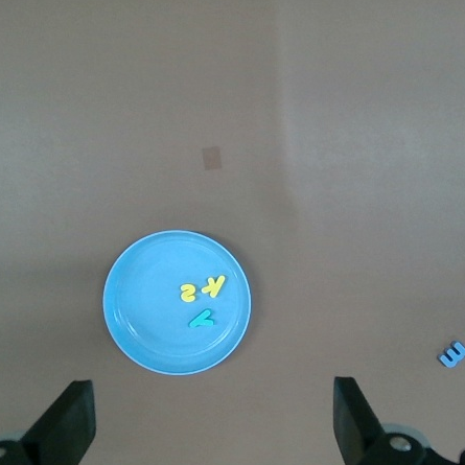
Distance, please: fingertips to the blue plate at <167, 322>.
Measured from the fingertips, the blue plate at <167, 322> is 41.4 centimeters away.
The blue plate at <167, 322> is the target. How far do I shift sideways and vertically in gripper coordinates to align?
The sideways and vertical offset from the gripper's axis to the blue plate at <167, 322> is 9.3 centimeters to the left and 9.6 centimeters down.
